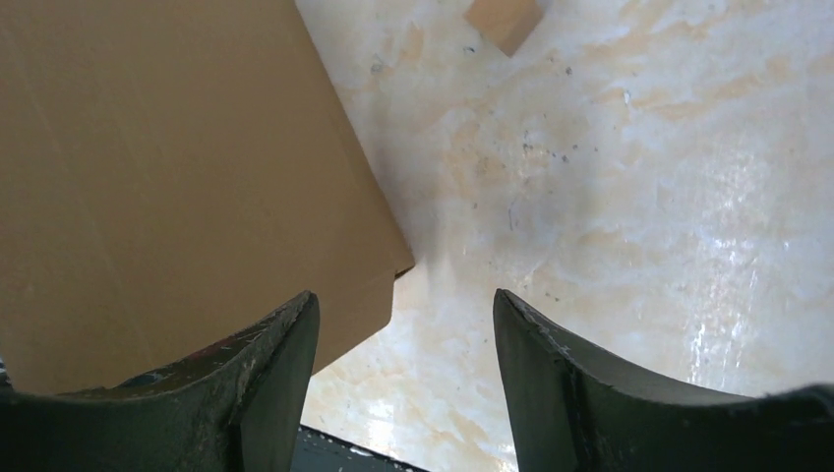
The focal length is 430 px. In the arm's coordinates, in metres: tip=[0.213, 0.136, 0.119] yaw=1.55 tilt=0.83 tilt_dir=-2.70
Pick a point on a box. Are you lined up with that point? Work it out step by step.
Box: pixel (192, 202)
Spot straight below the gripper: (490, 250)
Gap right in the image: about -0.101 m
Gap up in the image: about 0.030 m
Image right, in the arm's axes = (cos(yaw), sin(yaw)) = (cos(1.55), sin(1.55)) = (0.021, 1.000)
Image up, in the arm's axes = (-sin(yaw), cos(yaw)) = (-1.000, 0.021)
Move = gap right * image right + gap up * image up = -0.101 * (0.021, 1.000) + 0.030 * (-1.000, 0.021) = (-0.032, -0.100) m
New position = tip + move = (0.213, 0.136) + (-0.032, -0.100) = (0.181, 0.036) m
Length of the move = sqrt((-0.032)^2 + (-0.100)^2) = 0.105 m
Lined up (within 0.02 m)? 0.105 >= 0.02, so no
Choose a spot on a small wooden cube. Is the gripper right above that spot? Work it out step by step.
Small wooden cube: pixel (505, 20)
Spot straight below the gripper: (490, 250)
Gap right in the image: about 0.012 m
Gap up in the image: about 0.113 m
Image right, in the arm's axes = (cos(yaw), sin(yaw)) = (cos(1.55), sin(1.55)) = (0.021, 1.000)
Image up, in the arm's axes = (-sin(yaw), cos(yaw)) = (-1.000, 0.021)
Move = gap right * image right + gap up * image up = 0.012 * (0.021, 1.000) + 0.113 * (-1.000, 0.021) = (-0.113, 0.014) m
New position = tip + move = (0.213, 0.136) + (-0.113, 0.014) = (0.100, 0.150) m
Length of the move = sqrt((-0.113)^2 + 0.014^2) = 0.114 m
Lined up (within 0.02 m)? 0.114 >= 0.02, so no
